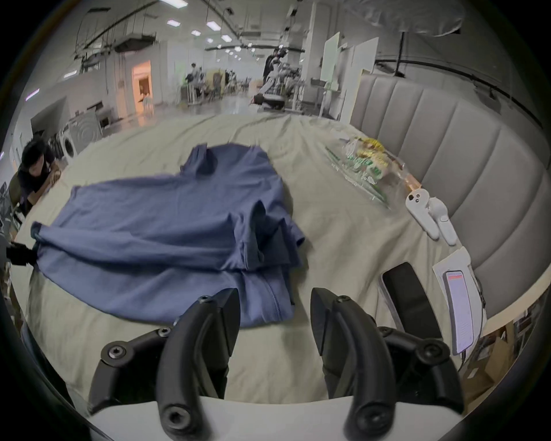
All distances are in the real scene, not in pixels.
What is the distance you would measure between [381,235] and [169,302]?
0.321 m

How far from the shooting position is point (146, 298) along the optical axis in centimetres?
14.0

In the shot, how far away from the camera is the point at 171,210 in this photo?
0.784ft

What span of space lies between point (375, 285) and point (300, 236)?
12.5 cm

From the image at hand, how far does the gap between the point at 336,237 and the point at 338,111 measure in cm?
359.7

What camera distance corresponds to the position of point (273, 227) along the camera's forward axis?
19.6 centimetres

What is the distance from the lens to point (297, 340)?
137mm

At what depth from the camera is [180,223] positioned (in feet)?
0.731

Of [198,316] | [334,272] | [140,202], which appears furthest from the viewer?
[140,202]

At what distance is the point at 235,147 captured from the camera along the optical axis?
1.195 ft

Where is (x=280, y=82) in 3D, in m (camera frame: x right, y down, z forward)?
(0.102, -3.180, 2.885)

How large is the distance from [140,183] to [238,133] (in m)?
0.354

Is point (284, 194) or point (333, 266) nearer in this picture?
point (333, 266)

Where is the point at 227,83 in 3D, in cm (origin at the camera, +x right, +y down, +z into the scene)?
(-185.0, -521.6, 462.6)

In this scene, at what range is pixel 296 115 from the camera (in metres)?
0.790

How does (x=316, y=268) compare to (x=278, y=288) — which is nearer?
(x=278, y=288)

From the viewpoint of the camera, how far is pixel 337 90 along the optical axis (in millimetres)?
2501

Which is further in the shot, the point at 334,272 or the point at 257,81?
the point at 257,81

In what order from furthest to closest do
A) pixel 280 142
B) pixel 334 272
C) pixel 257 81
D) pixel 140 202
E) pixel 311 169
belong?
pixel 257 81
pixel 280 142
pixel 311 169
pixel 140 202
pixel 334 272

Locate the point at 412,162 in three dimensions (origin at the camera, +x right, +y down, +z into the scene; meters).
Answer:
(0.477, -0.202, 0.416)

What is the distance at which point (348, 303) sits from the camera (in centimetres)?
7.8

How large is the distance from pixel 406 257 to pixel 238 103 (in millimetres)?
4976

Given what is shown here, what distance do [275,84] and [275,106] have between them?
1.858 feet
